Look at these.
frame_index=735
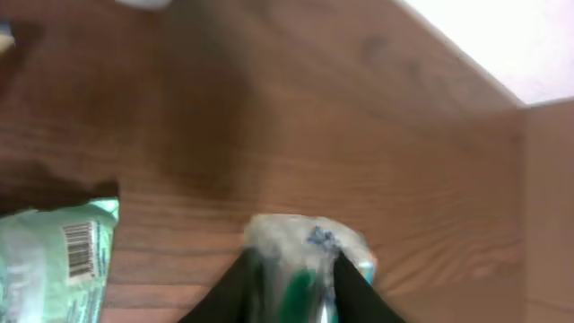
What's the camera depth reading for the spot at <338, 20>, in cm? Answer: 28.8
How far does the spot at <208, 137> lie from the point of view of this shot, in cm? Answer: 20.1
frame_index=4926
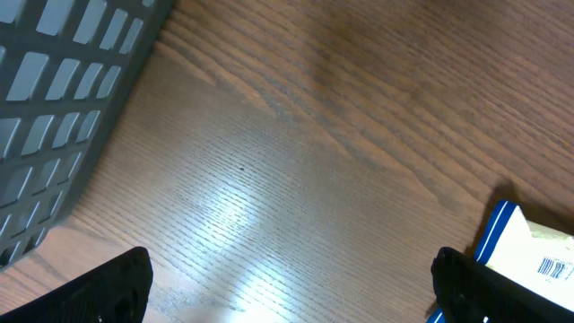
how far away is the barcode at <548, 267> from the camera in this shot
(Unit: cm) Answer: 25.9
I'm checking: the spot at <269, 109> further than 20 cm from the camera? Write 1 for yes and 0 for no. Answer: 1
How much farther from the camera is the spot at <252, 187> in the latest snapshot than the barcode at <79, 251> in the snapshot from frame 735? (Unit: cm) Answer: 13.2
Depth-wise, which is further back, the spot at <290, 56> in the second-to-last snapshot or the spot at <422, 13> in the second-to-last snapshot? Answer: spot at <422, 13> in the second-to-last snapshot
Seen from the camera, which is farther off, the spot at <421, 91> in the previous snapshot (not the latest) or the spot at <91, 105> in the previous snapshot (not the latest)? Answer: spot at <421, 91> in the previous snapshot (not the latest)
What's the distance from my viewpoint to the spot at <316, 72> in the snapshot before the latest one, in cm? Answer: 26.6
